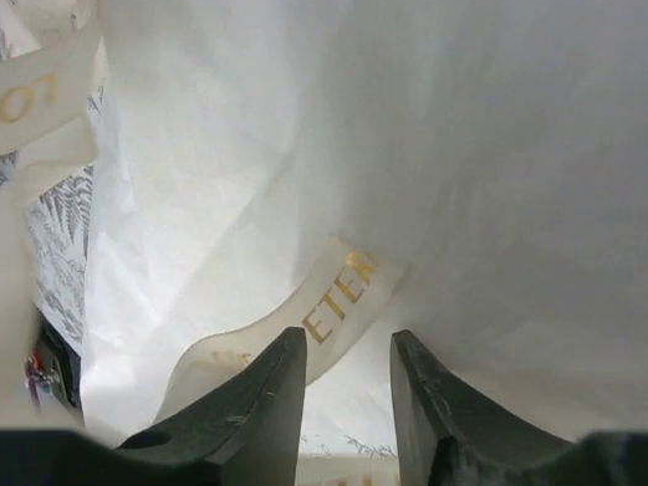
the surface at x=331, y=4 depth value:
151 millimetres
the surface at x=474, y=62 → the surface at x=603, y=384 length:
87 millimetres
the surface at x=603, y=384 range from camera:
133 millimetres
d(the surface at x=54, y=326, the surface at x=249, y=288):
319 millimetres
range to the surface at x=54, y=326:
472 millimetres
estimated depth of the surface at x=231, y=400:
91 millimetres
